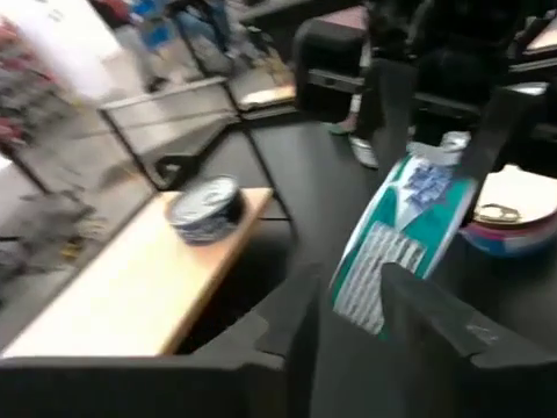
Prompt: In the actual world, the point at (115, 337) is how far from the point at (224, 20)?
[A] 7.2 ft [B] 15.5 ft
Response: B

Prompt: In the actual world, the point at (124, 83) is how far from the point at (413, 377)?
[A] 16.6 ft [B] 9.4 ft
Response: A

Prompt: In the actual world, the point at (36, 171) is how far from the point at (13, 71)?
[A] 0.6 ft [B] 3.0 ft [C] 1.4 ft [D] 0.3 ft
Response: B

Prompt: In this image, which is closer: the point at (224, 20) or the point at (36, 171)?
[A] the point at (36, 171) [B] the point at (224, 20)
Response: A

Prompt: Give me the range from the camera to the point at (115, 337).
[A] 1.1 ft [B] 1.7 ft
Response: A

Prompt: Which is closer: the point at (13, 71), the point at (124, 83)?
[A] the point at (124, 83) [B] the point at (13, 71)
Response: B

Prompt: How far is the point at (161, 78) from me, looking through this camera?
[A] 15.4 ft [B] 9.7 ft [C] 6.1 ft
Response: A

